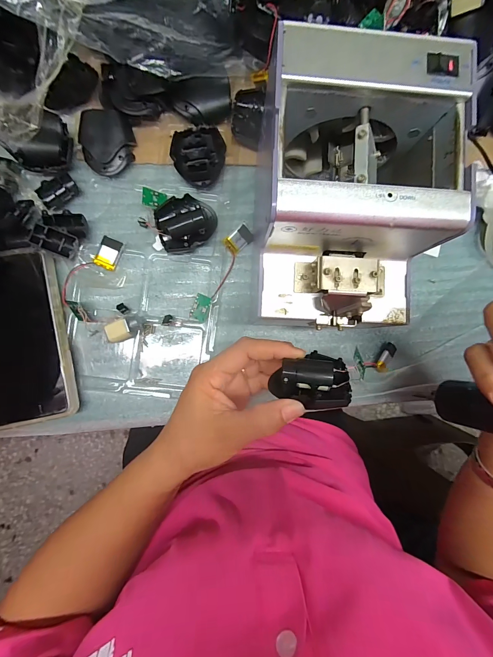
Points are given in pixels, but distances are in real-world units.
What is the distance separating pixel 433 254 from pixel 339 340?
14.7cm

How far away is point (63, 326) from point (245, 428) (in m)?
0.21

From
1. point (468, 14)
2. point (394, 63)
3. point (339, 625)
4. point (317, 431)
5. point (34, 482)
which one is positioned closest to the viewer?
point (339, 625)

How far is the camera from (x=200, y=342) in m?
0.31

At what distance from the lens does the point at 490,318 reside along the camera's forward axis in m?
0.18

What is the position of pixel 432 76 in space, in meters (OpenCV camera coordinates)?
(0.115, -0.156, 0.185)

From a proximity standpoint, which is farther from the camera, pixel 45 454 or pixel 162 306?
pixel 45 454

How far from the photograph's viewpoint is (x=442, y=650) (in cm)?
16.3

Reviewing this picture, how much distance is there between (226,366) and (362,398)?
0.17 metres

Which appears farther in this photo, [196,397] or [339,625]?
[196,397]

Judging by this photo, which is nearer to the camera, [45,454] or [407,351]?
[407,351]

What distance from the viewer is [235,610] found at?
17.0 cm

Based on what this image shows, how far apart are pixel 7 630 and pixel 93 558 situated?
0.08 m

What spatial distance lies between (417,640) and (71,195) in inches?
17.03

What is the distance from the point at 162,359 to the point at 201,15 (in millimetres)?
311

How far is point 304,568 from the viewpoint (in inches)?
7.41

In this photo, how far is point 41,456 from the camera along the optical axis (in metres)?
1.00

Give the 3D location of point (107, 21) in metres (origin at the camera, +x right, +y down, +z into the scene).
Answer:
(-0.104, -0.229, 0.223)

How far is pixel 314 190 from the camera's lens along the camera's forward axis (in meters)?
0.18

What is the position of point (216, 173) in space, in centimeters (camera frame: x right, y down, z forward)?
(-3.1, -16.1, 31.0)

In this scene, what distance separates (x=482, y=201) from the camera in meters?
0.32

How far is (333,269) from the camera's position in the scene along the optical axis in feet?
0.73

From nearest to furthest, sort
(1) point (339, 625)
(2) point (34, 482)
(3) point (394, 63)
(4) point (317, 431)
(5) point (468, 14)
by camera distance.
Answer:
(1) point (339, 625), (3) point (394, 63), (5) point (468, 14), (4) point (317, 431), (2) point (34, 482)
